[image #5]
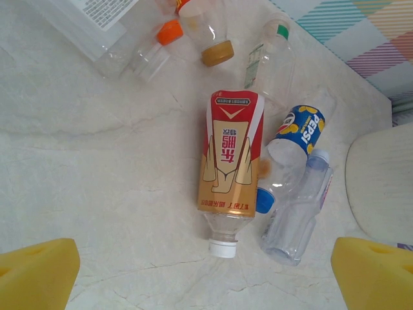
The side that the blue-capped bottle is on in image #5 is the right.
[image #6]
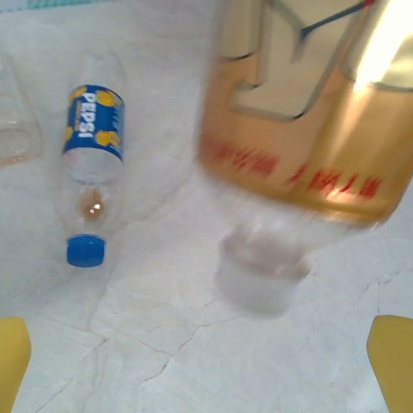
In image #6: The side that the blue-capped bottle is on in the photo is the left.
